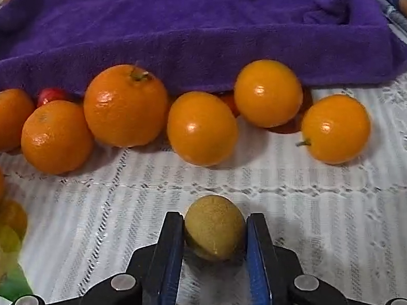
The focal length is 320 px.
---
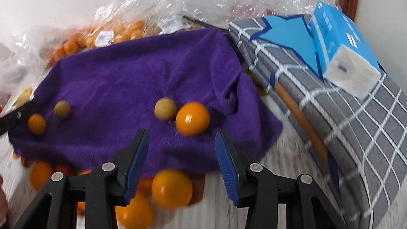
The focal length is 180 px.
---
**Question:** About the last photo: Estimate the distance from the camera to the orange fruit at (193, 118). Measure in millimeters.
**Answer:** 158 millimetres

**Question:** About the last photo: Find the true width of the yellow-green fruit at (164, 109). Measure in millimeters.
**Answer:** 25 millimetres

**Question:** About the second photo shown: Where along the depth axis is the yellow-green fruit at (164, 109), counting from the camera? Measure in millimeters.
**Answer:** 183 millimetres

